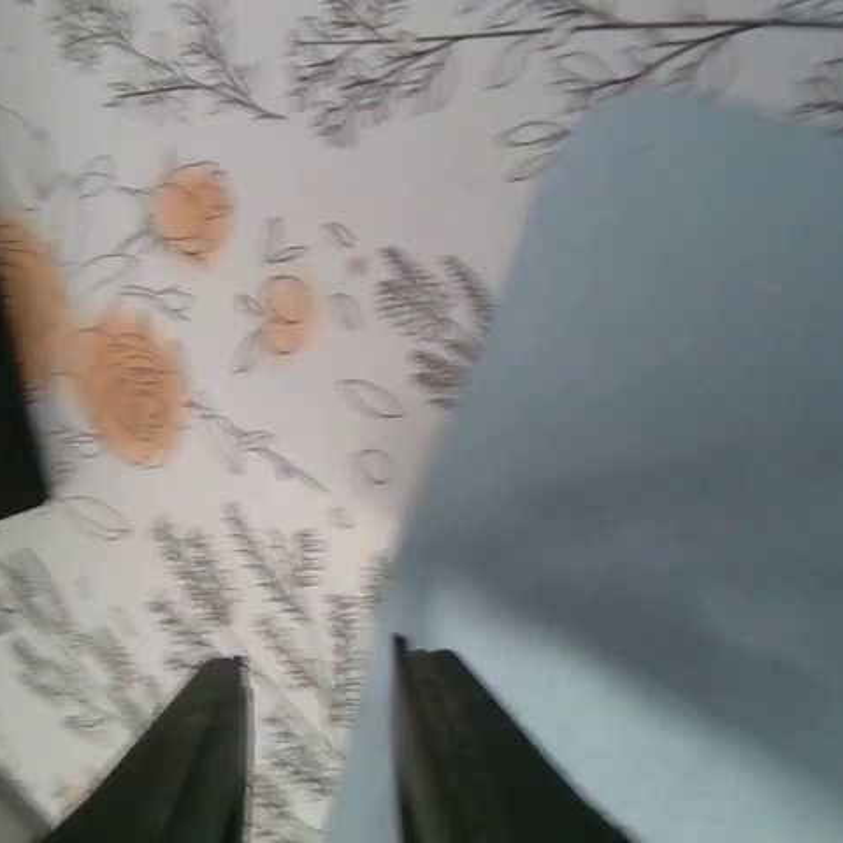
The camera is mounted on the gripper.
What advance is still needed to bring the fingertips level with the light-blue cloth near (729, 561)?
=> 13 mm
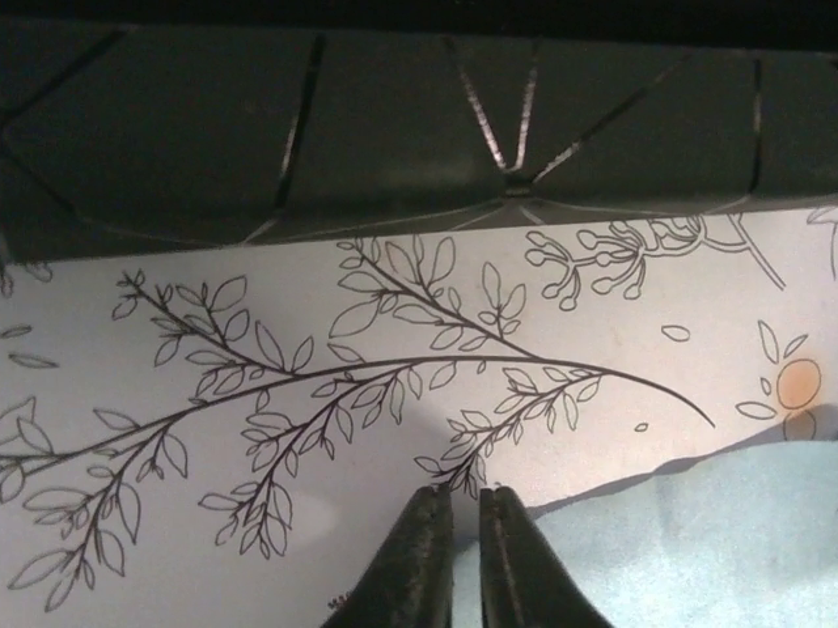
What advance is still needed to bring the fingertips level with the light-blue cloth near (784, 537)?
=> 21 mm
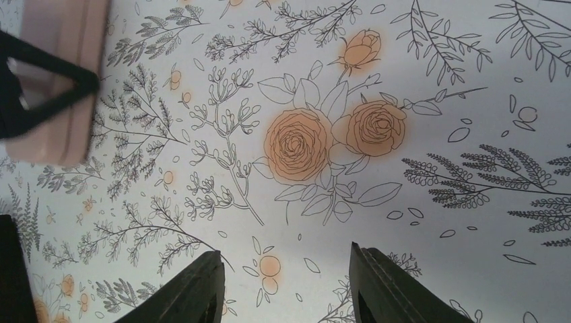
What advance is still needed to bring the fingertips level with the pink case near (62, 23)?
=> 171 mm
